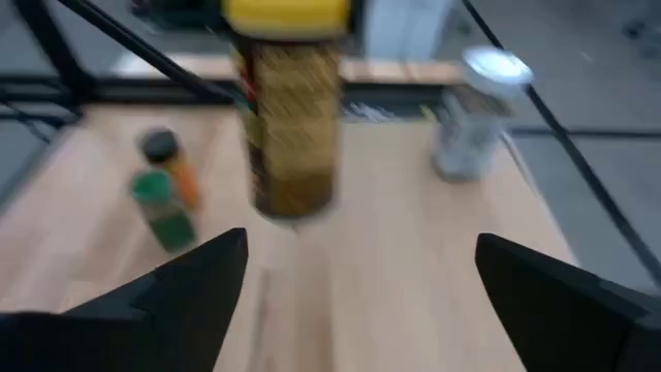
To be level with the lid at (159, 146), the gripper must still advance 28.5 cm.
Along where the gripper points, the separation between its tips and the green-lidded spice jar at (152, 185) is 23.7 cm.
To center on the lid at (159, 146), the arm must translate left.
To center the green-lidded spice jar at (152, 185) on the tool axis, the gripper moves 20.3 cm left and 6.6 cm down.
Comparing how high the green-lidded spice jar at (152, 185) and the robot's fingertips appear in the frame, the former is higher.
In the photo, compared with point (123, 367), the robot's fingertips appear higher.
